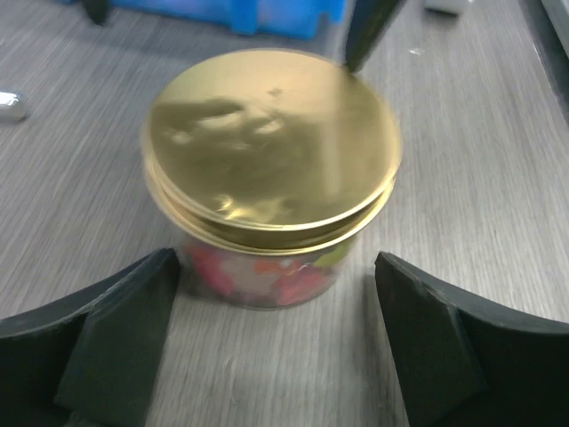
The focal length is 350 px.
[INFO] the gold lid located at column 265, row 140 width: 7.8 centimeters
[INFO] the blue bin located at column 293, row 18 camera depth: 23.5 centimeters
